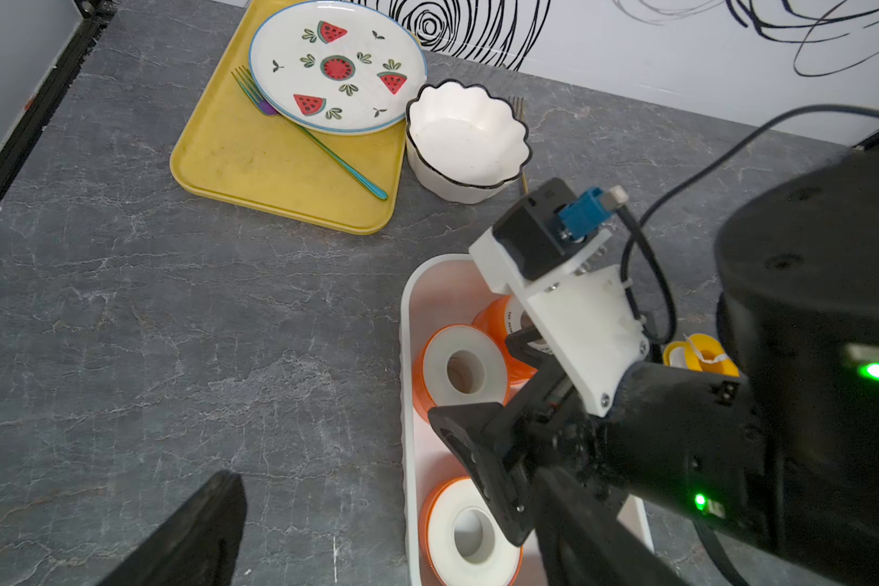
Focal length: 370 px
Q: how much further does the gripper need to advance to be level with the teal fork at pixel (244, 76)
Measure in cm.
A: about 39.7 centimetres
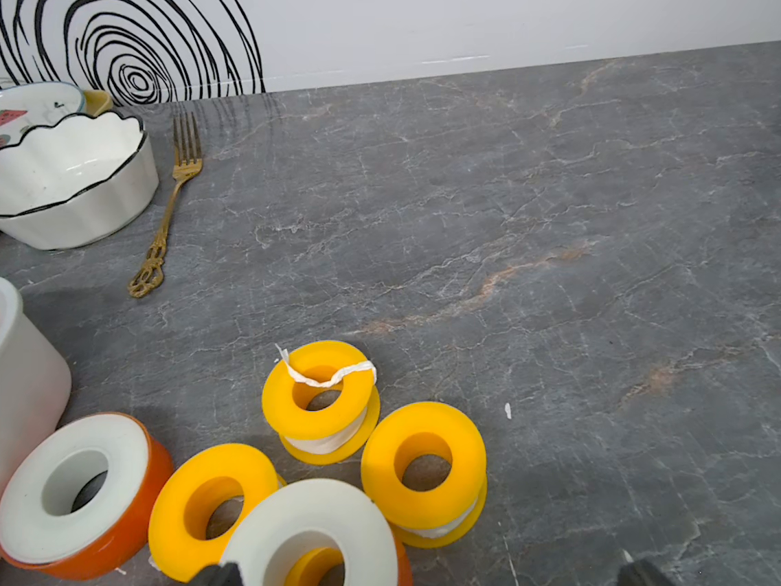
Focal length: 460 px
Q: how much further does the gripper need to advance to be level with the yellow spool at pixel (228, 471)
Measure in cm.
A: about 10.4 centimetres
